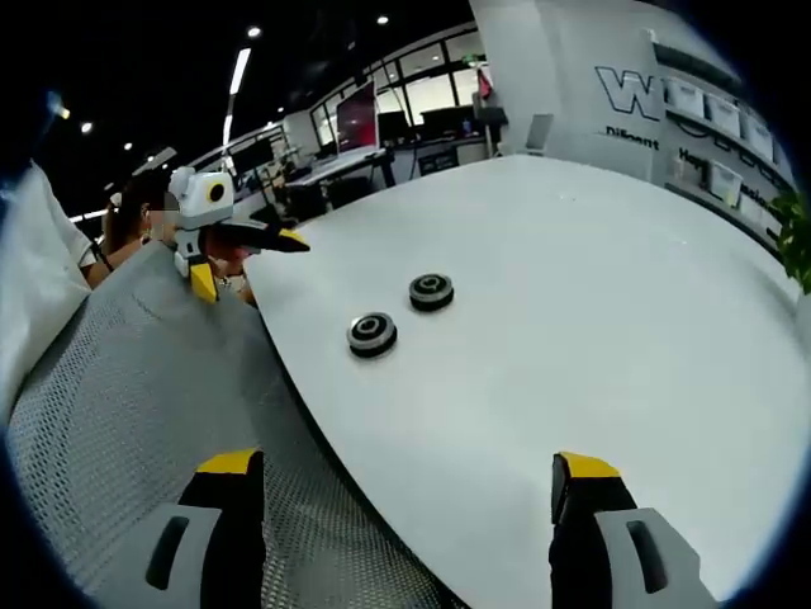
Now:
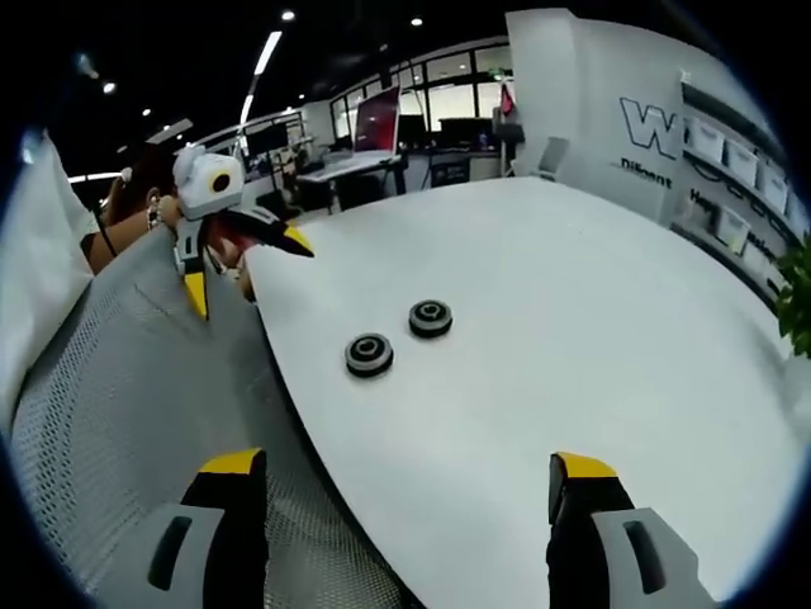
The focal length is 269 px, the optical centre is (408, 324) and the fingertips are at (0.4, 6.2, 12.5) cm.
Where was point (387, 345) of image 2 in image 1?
[389, 322]
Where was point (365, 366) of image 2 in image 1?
[368, 344]
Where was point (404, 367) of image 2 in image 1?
[408, 343]
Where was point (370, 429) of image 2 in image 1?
[379, 409]
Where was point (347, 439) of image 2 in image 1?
[354, 423]
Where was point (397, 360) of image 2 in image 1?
[400, 337]
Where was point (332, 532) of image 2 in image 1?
[360, 532]
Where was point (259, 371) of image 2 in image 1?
[269, 381]
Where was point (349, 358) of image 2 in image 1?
[351, 339]
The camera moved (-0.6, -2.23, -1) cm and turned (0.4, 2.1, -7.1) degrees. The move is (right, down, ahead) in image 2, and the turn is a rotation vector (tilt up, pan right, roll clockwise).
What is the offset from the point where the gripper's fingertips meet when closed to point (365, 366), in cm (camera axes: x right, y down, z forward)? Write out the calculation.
In image 1: (368, 344)
Lens distortion: small
Without the rotation = (368, 344) rotated by (-0.4, -2.1, 7.1) degrees = (356, 340)
Shift in y = 340 - 366 = -26 px
Pixels from centre = 340 - 324 = 16 px
Depth = (focal length * move down - pixels from centre * move ahead) / shift = (269 * (-2.23) - 16 * (-1)) / (-26) = (-599.87 - (-16)) / (-26) = -583.87 / (-26) = 22.5 cm
Right of the camera = (x - centre x) * depth / focal length = (365 - 408) * 22.5 / 269 = -3.6 cm
Down from the camera = (y - centre y) * depth / focal length = (366 - 324) * 22.5 / 269 = 3.5 cm
From the fingertips = (right, down, depth) - fingertips = (-3.6, 3.5, 22.5) - (0.4, 6.2, 12.5) = (-4.0, -2.7, 10.0) cm
Between the fingers? no
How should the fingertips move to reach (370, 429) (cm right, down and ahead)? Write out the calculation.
In image 1: (379, 409)
Lens distortion: too large to triangulate
Depth ≈ 19.5 cm
Right of the camera ≈ -2.9 cm
Down from the camera ≈ 8.1 cm
From the fingertips = (right, down, depth) - fingertips = (-2.9, 8.1, 19.5) - (0.4, 6.2, 12.5) = (-3.3, 1.9, 7.0) cm
Between the fingers? no
